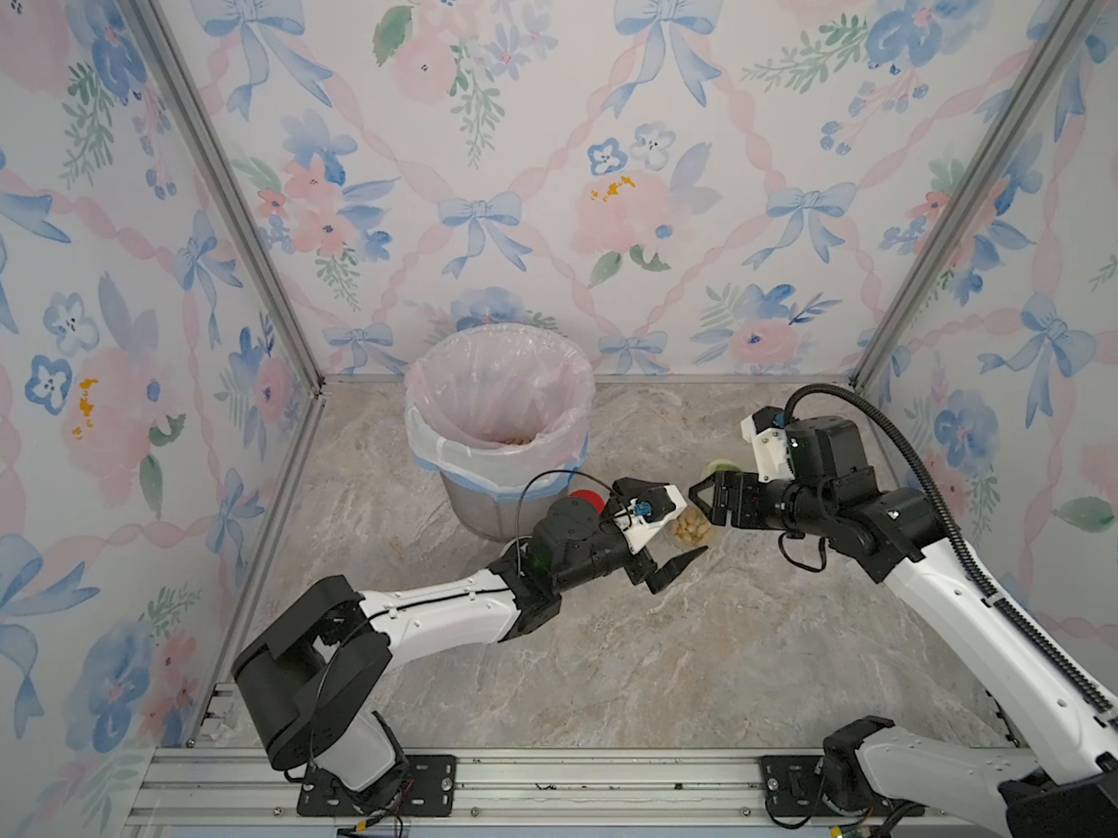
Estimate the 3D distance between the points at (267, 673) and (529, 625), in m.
0.264
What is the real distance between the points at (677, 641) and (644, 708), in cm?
11.4
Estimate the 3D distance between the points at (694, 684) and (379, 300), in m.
0.879
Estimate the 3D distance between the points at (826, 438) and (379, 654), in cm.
45.1
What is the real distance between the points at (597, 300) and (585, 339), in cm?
9.1
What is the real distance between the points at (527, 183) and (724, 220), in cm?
34.4
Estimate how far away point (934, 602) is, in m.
0.481
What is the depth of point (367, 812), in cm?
66.9
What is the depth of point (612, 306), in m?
1.133
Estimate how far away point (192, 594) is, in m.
0.858
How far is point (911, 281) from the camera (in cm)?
105.8
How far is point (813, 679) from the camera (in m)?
0.850
